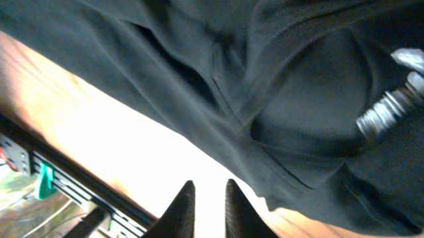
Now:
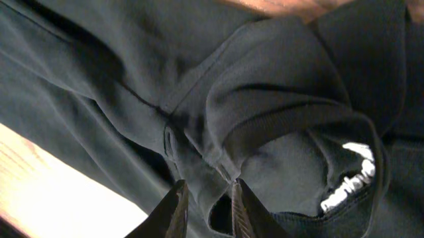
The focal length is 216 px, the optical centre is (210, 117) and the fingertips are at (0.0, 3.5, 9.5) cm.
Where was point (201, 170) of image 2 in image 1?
[244, 87]
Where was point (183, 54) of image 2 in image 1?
out of view
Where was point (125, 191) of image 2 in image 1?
[167, 117]
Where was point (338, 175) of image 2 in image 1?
[381, 89]
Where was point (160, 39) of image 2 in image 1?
out of view
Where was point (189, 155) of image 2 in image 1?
[234, 70]
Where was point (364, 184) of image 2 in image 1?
[411, 99]
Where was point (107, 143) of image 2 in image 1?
[151, 70]
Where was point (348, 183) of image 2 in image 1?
[390, 97]
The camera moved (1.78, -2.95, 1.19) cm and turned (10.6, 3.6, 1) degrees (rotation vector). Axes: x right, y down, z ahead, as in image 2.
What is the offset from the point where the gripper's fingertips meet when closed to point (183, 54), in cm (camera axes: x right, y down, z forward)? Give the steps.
Same point in image 1: out of view, so can't triangulate
Estimated depth ≈ 15.3 cm
Right of the camera = (x − centre x) × depth / focal length = (183 − 210) × 15.3 / 216 = -1.9 cm
Down from the camera = (y − centre y) × depth / focal length = (54 − 117) × 15.3 / 216 = -4.5 cm
Offset = (right, down, depth) − fingertips = (-1.9, -4.5, 15.3) − (0.0, 3.5, 9.5) = (-1.9, -8.0, 5.8) cm
Would closing now pinch that exact spot? no
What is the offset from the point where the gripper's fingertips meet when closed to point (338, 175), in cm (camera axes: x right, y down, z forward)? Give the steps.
Same point in image 1: (381, 89)
Lens distortion: small
Without the rotation = (381, 89) rotated by (-10.6, -3.6, -1) degrees = (359, 127)
Shift in y = 127 − 175 = -48 px
Pixels from centre = 127 − 117 = 10 px
Depth = (focal length × move down − pixels from centre × move ahead) / shift = (216 × (-2.95) − 10 × 1.19) / (-48) = (-637.2 − 11.9) / (-48) = -649.1 / (-48) = 13.5 cm
Right of the camera ≈ 8.2 cm
Down from the camera ≈ 3.6 cm
Offset = (right, down, depth) − fingertips = (8.2, 3.6, 13.5) − (0.0, 3.5, 9.5) = (8.2, 0.1, 4.0) cm
Would closing now pinch that exact spot? no
